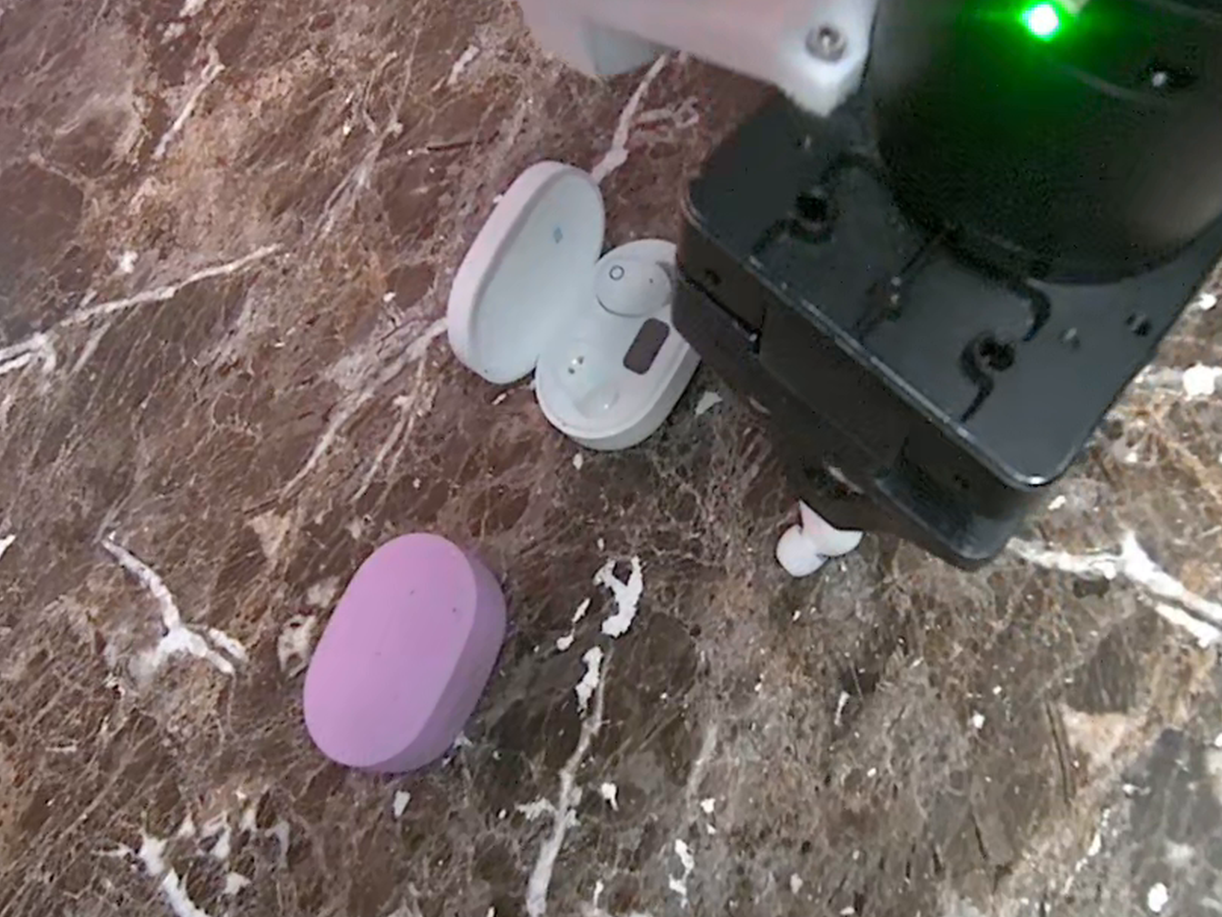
Moving the lilac case at (409,649) toward the white charging case at (560,309): up or down, as seen in the picture?
Options: down | up
=> up
Is the lilac case at (409,649) narrower than a width of 2.8 cm?
Options: Yes | No
=> No
To get the lilac case at (409,649) to the horizontal middle of the wrist-camera image, which way does it need to be moved sideways?
Options: right | left
=> right
